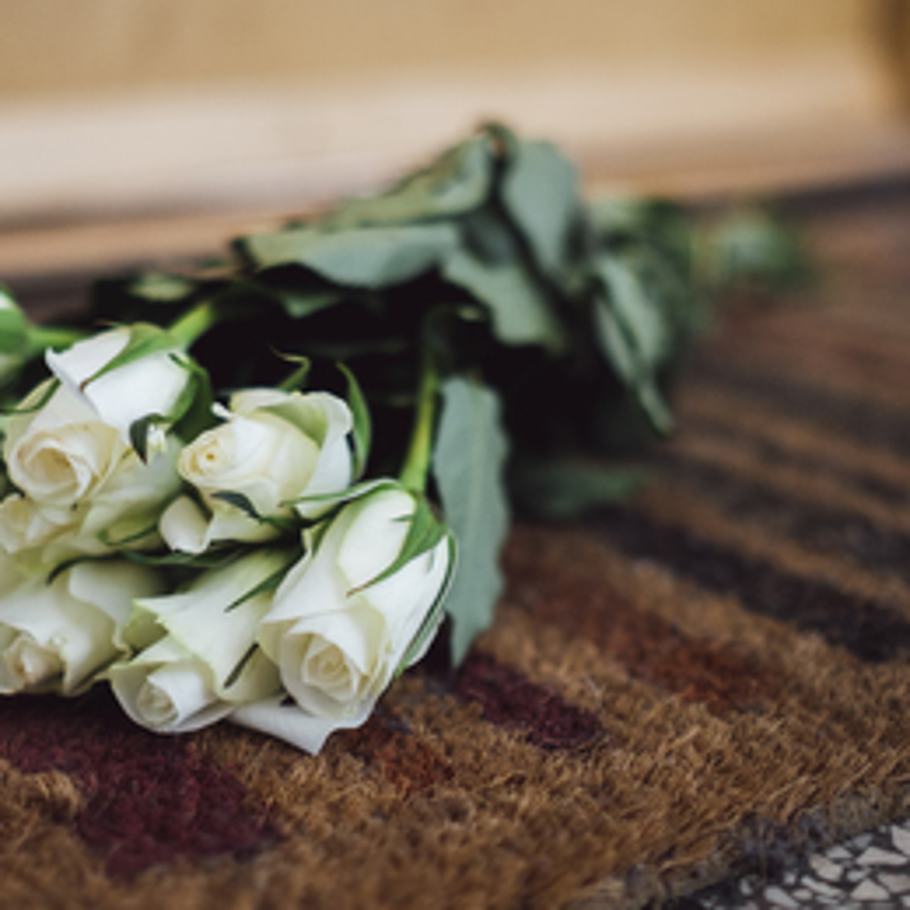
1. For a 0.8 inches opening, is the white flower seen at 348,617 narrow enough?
nope
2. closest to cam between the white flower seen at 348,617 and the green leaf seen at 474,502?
the white flower
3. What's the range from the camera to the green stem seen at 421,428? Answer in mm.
489 millimeters
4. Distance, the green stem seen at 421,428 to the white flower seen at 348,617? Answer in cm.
9.9 centimeters
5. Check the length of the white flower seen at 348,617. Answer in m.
0.063 meters
